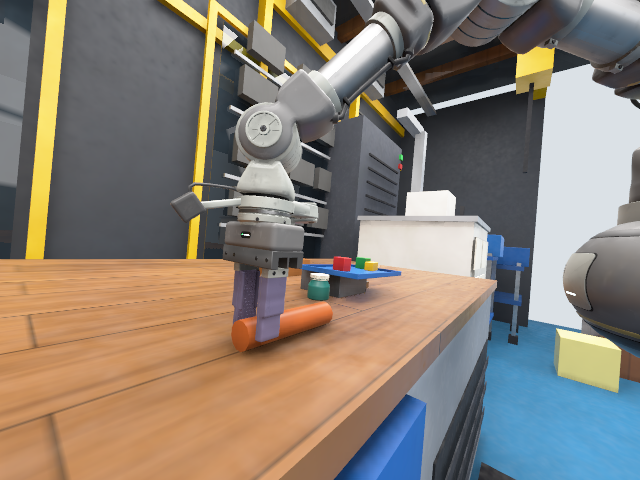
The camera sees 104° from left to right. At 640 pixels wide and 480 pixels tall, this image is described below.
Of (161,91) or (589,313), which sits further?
(161,91)

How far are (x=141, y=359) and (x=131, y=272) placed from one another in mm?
600

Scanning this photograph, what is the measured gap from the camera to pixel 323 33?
107.63 inches

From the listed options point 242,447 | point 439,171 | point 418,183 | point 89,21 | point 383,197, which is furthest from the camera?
point 439,171

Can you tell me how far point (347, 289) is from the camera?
2.128 feet

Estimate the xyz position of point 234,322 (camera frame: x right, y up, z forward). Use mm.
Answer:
(-102, -99, 301)

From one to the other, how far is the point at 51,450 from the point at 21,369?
13.2cm

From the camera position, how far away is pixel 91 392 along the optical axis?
0.201m

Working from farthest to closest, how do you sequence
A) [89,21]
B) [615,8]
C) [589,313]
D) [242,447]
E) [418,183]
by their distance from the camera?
[418,183], [89,21], [589,313], [615,8], [242,447]

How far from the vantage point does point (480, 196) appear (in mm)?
4128

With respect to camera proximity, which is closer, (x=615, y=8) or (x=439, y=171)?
(x=615, y=8)

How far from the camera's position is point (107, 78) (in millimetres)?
1528

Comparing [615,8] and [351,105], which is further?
[351,105]

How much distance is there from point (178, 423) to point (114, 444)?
0.114 ft

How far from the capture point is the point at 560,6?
28.7 cm

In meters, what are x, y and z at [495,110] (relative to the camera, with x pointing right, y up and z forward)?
(2.835, 2.092, 4.067)

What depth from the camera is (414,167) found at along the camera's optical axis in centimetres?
269.7

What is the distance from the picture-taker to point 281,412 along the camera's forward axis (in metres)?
0.196

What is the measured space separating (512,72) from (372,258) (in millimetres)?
4094

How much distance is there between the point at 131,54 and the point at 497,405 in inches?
130.64

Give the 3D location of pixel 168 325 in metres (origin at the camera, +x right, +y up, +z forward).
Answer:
(-0.213, -0.120, 0.354)

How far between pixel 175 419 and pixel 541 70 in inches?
153.70

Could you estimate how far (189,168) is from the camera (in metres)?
1.929
